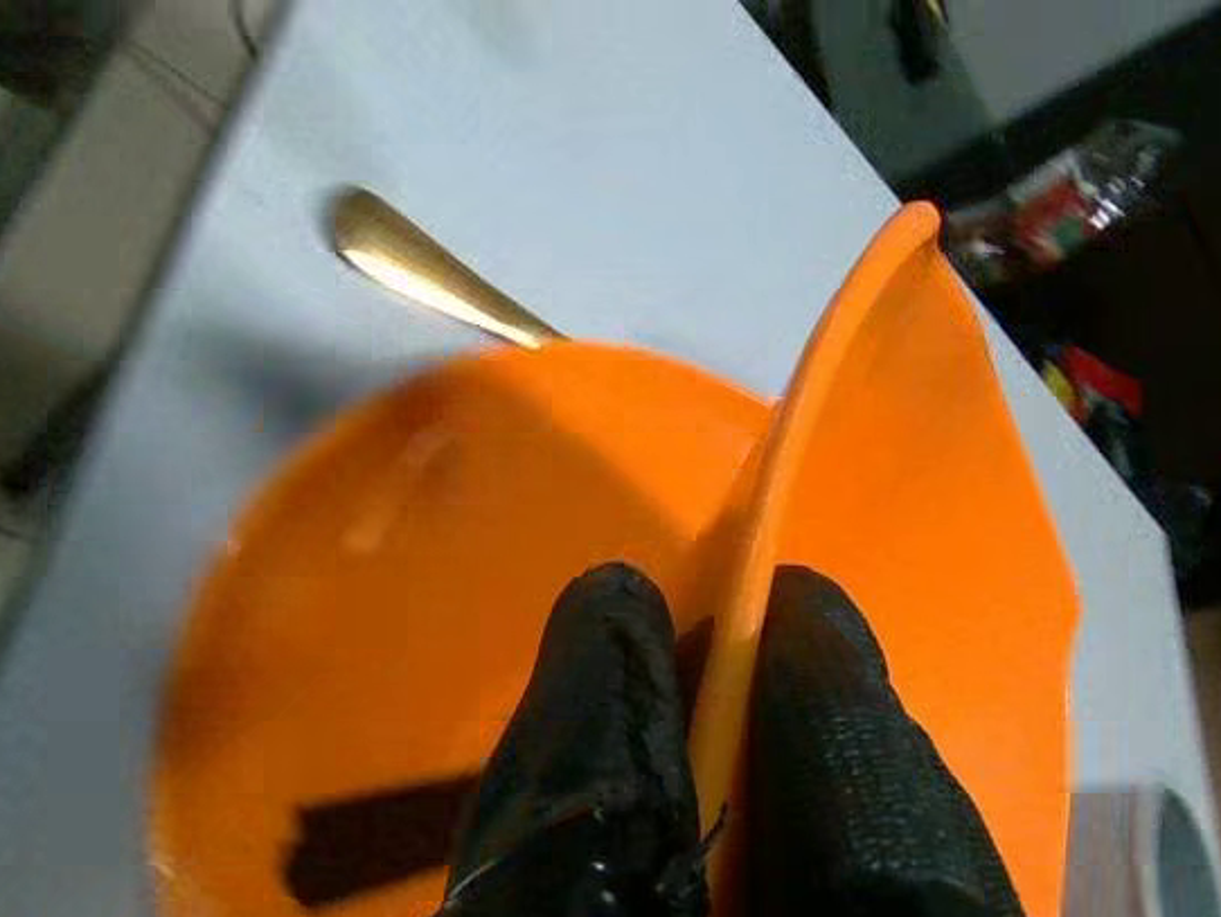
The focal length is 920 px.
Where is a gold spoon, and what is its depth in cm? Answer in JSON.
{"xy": [377, 237], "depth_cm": 21.1}
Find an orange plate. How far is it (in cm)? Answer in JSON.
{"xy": [415, 501], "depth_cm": 18.9}
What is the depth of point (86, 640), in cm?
14.2
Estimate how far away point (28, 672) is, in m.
0.136
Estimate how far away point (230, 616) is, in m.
0.156
